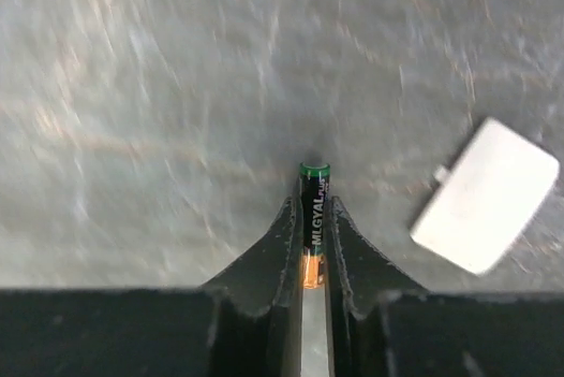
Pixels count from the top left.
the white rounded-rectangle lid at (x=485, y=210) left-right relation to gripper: right
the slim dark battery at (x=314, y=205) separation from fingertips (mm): 14
